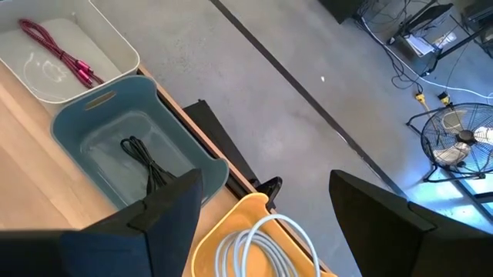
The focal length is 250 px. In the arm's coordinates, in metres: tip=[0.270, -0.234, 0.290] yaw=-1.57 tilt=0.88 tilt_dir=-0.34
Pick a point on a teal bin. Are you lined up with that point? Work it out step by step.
Teal bin: pixel (122, 111)
Going straight down, the gripper lands at: (174, 235)
Offset right in the image ≈ -0.105 m
Offset up in the image ≈ 0.174 m
Image right, in the arm's axes = (cos(yaw), sin(yaw)) = (cos(-1.57), sin(-1.57)) = (0.001, -1.000)
Image up, in the arm's axes = (-sin(yaw), cos(yaw)) = (1.000, 0.001)
Move = offset right · image right + offset up · image up = -0.105 · (0.001, -1.000) + 0.174 · (1.000, 0.001) = (0.174, 0.105) m
Goal = tip + move = (0.270, -0.234) + (0.174, 0.105) = (0.444, -0.129) m
Distance to move = √(0.174² + 0.105²) = 0.203 m
Lined up (within 0.02 m)? 0.203 ≥ 0.02, so no
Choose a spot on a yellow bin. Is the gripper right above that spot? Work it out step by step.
Yellow bin: pixel (247, 212)
Going straight down, the gripper lands at: (174, 235)
Offset right in the image ≈ 0.106 m
Offset up in the image ≈ 0.036 m
Image right, in the arm's axes = (cos(yaw), sin(yaw)) = (cos(-1.57), sin(-1.57)) = (0.001, -1.000)
Image up, in the arm's axes = (-sin(yaw), cos(yaw)) = (1.000, 0.001)
Move = offset right · image right + offset up · image up = 0.106 · (0.001, -1.000) + 0.036 · (1.000, 0.001) = (0.036, -0.106) m
Goal = tip + move = (0.270, -0.234) + (0.036, -0.106) = (0.306, -0.340) m
Distance to move = √(0.036² + (-0.106)²) = 0.112 m
Lined up (within 0.02 m)? 0.112 ≥ 0.02, so no
